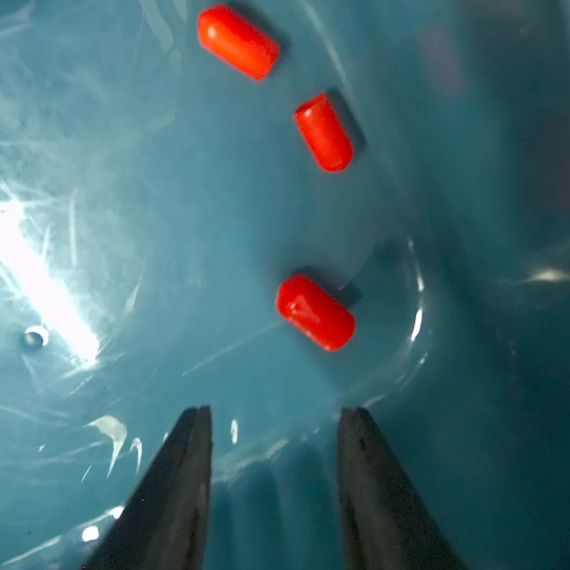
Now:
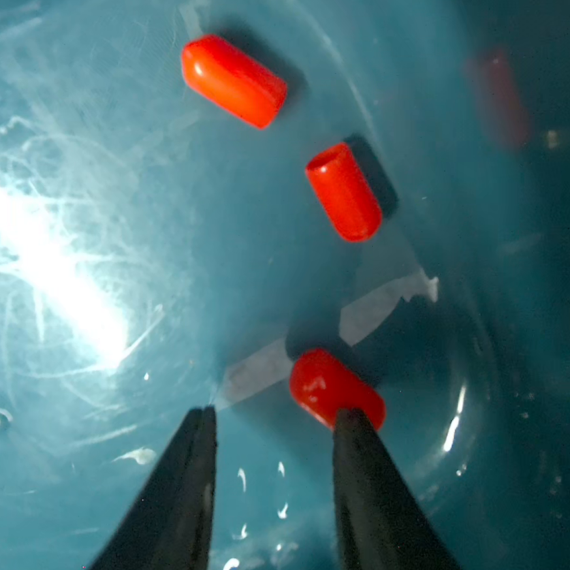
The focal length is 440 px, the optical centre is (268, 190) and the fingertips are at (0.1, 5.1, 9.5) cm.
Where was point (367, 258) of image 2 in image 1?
[342, 190]
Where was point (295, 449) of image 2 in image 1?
[283, 359]
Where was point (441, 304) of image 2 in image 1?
[401, 225]
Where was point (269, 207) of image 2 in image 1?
[264, 148]
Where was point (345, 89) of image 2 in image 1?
[324, 51]
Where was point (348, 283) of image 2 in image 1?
[327, 211]
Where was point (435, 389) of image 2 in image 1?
[397, 298]
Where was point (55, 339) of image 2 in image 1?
[85, 264]
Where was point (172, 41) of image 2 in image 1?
[186, 12]
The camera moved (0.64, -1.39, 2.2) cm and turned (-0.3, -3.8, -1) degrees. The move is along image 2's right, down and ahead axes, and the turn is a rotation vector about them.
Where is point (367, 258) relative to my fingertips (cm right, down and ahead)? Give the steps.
Match in image 1: (342, 190)
Lens distortion: small
With the camera's turn undone = (342, 190) rotated by (0.3, 3.8, 1) degrees = (372, 189)
Parallax in y = 189 - 258 = -69 px
Pixels from centre = 189 - 190 = -1 px
Depth = (focal length * move down - pixels from centre * move ahead) / parallax = (440 * (-1.39) - (-1) * 2.2) / (-69) = (-611.6 - (-2.2)) / (-69) = -609.4 / (-69) = 8.8 cm
Right of the camera = (x - centre x) * depth / focal length = (367 - 268) * 8.8 / 440 = 2.0 cm
Down from the camera = (y - centre y) * depth / focal length = (258 - 190) * 8.8 / 440 = 1.4 cm
Offset = (right, down, depth) - fingertips = (2.0, 1.4, 8.8) - (0.1, 5.1, 9.5) = (1.9, -3.7, -0.7) cm
Between the fingers? no
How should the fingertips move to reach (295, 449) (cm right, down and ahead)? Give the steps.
Match in image 1: (283, 359)
Lens distortion: small
With the camera's turn undone = (283, 359) rotated by (0.3, 3.8, 1) degrees = (309, 358)
Parallax in y = 358 - 449 = -91 px
Pixels from centre = 358 - 190 = 168 px
Depth = (focal length * move down - pixels from centre * move ahead) / parallax = (440 * (-1.39) - 168 * 2.2) / (-91) = (-611.6 - 369.6) / (-91) = -981.2 / (-91) = 10.8 cm
Right of the camera ~ 0.7 cm
Down from the camera ~ 5.9 cm
Offset = (right, down, depth) - fingertips = (0.7, 5.9, 10.8) - (0.1, 5.1, 9.5) = (0.6, 0.8, 1.3) cm
Between the fingers? maybe
